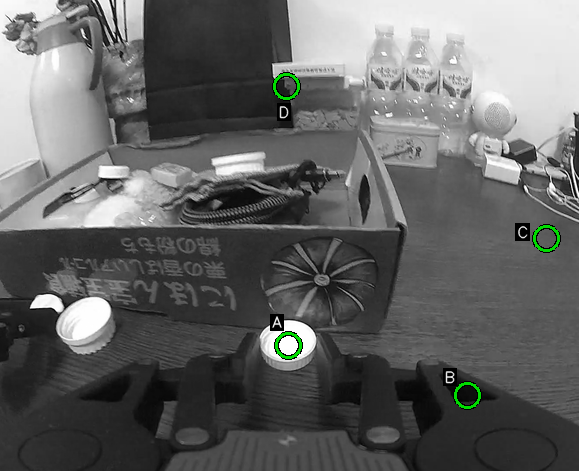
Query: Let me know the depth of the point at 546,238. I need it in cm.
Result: Close to 27 cm.
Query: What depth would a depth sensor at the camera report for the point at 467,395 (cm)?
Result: Its depth is about 7 cm.
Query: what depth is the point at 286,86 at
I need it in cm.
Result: About 43 cm from the camera.
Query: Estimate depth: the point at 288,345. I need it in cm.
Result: Roughly 13 cm from the viewpoint.
